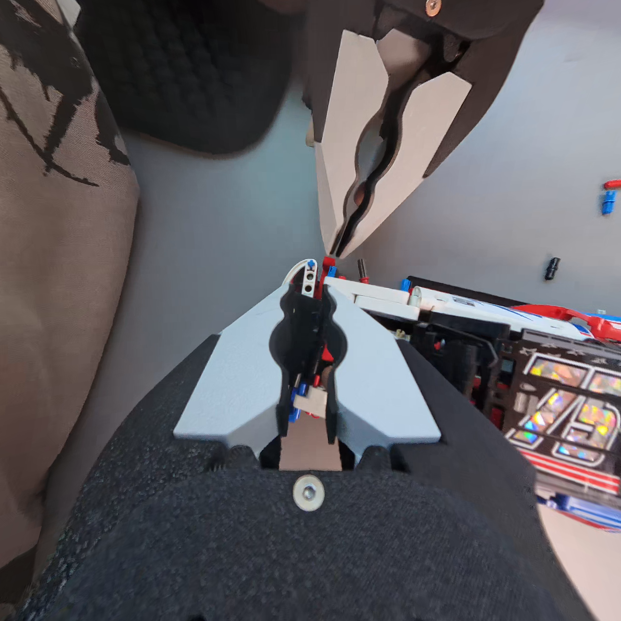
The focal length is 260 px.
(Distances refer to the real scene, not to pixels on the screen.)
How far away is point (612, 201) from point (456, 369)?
7.66 inches

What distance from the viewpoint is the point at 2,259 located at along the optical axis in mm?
143

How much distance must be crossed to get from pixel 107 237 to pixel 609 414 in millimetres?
316

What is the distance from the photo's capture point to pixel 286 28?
0.209m

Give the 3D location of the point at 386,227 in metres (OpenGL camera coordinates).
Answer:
(0.059, 0.065, -0.205)

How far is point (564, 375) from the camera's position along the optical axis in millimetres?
124

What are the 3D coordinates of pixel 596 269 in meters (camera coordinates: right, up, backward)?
(0.209, 0.030, -0.190)

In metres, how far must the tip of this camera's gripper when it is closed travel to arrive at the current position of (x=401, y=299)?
0.055

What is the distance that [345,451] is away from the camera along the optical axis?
0.195 m

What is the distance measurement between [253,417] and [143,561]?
31 mm

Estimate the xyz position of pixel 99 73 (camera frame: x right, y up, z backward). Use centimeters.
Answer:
(-16.9, 19.0, -20.9)

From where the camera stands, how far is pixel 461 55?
114 mm

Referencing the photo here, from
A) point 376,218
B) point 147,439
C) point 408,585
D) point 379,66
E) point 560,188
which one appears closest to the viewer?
point 408,585

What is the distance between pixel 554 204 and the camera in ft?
0.640

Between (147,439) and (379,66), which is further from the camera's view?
(379,66)

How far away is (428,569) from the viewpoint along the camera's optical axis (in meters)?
0.041

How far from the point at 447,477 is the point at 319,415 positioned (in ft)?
0.370

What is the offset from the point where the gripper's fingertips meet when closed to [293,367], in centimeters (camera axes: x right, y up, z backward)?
(-1.0, -4.9, -0.4)

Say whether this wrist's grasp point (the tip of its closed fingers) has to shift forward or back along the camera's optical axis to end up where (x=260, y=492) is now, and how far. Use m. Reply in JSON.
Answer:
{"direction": "back", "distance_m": 0.103}

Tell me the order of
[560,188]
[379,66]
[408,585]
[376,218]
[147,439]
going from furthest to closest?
[560,188] → [376,218] → [379,66] → [147,439] → [408,585]

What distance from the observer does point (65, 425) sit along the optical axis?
0.203 meters

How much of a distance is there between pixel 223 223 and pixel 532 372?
0.225m

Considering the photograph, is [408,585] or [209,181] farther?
[209,181]

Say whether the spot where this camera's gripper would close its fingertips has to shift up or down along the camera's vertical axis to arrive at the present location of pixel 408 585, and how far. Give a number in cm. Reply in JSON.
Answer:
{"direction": "down", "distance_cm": 5.6}

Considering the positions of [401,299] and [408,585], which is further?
[401,299]

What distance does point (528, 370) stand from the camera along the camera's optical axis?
0.126m

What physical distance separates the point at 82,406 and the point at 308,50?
0.282 meters
